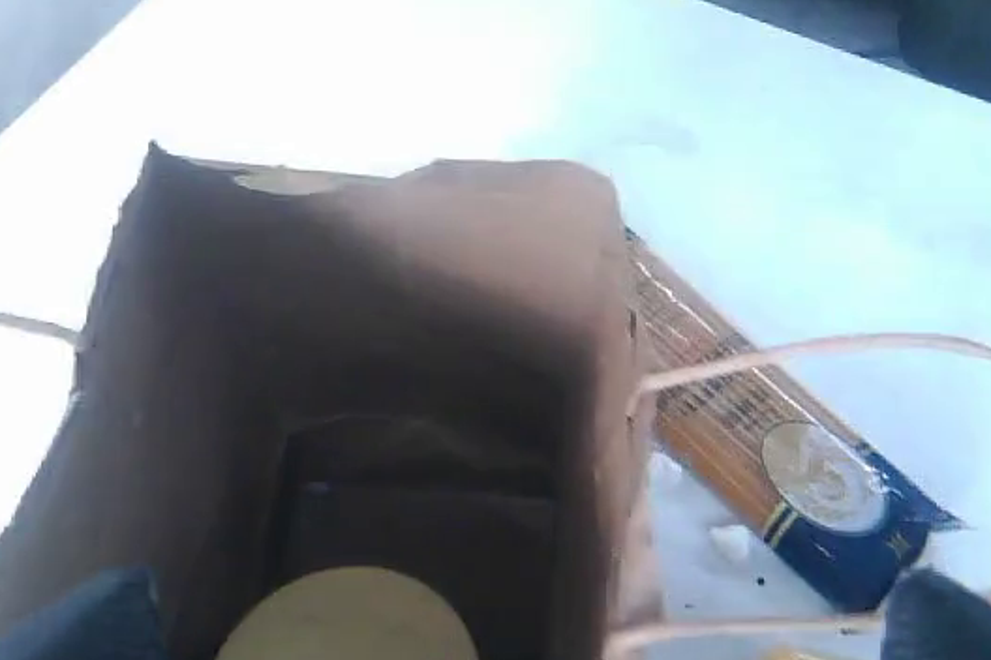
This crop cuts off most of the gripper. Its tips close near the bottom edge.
which way to nudge the arm for the brown paper bag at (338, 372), left or right -> left
Where along the depth axis is the brown paper bag, counting from the camera in inches? Round it. -> 16 in
